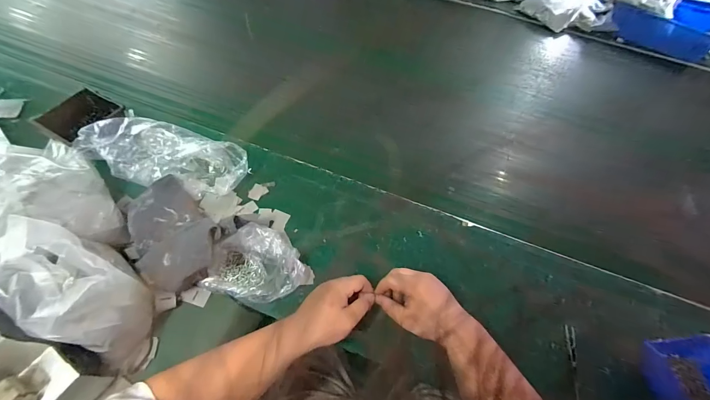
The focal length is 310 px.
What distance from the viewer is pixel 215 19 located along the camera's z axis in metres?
1.287

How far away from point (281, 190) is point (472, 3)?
3.337 feet

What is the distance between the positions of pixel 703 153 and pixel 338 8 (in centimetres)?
122.6

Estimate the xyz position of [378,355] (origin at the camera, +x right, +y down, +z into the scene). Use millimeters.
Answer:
(35, 235, 475)

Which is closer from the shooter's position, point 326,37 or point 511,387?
point 511,387

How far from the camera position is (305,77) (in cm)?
138.9

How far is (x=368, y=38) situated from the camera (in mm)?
1314

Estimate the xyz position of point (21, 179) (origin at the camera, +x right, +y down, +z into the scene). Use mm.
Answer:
(-500, -31, 466)

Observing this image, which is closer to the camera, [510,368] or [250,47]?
[510,368]

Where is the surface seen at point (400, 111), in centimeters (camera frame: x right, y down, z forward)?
(20.2, -39.7, 141.4)

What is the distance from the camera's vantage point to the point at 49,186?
0.474 m

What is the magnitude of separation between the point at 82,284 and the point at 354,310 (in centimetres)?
33.6

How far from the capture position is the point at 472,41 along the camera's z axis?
121.0 centimetres

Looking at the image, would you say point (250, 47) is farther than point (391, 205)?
Yes

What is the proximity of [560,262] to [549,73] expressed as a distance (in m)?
0.614

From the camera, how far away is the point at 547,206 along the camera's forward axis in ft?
4.282

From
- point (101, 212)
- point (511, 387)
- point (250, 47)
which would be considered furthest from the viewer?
point (250, 47)

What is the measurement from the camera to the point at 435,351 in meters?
0.442

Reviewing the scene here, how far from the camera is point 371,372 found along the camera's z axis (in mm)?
469

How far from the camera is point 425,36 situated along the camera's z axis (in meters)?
1.268

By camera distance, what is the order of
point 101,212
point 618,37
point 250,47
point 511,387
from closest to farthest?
point 511,387, point 101,212, point 618,37, point 250,47

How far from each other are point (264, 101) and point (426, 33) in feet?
2.421

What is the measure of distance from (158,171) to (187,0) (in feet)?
3.558
